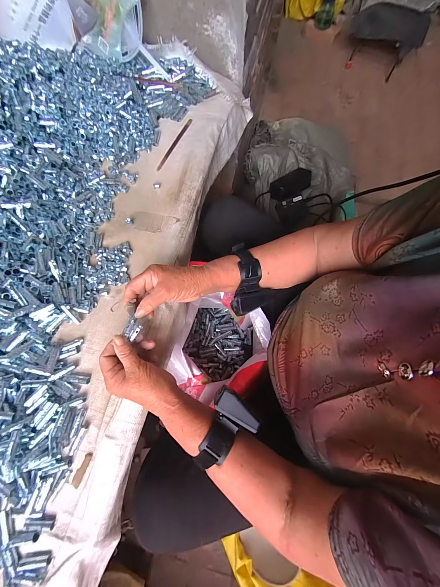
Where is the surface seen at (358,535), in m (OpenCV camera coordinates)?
(0.119, 0.208, 0.208)

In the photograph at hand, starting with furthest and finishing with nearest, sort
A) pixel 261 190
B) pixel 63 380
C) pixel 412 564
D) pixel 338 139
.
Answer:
1. pixel 338 139
2. pixel 261 190
3. pixel 63 380
4. pixel 412 564

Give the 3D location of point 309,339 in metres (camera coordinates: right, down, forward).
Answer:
(0.123, 0.062, 0.331)

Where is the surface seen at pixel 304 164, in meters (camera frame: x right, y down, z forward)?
(0.269, -0.411, 0.770)

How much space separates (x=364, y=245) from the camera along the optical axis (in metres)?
0.297

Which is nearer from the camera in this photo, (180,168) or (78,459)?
(78,459)

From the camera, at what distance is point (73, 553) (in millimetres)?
314

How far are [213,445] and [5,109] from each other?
0.726 meters

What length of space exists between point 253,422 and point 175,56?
0.799 meters

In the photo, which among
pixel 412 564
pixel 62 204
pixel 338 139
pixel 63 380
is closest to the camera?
pixel 412 564

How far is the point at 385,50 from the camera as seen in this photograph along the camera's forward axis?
54.25 inches

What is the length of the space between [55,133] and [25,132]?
0.055 meters

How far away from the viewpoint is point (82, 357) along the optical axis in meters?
0.397

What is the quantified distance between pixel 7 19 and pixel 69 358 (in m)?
0.765

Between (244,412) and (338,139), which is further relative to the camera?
(338,139)

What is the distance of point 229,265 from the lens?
368 mm

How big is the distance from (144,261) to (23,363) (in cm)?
25.1

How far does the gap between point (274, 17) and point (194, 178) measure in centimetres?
183.4

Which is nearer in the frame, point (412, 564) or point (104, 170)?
point (412, 564)

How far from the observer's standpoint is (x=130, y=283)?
34.0 cm

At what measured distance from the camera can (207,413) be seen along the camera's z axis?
32.7cm

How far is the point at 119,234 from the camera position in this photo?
0.468m

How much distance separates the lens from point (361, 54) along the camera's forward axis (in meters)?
1.398
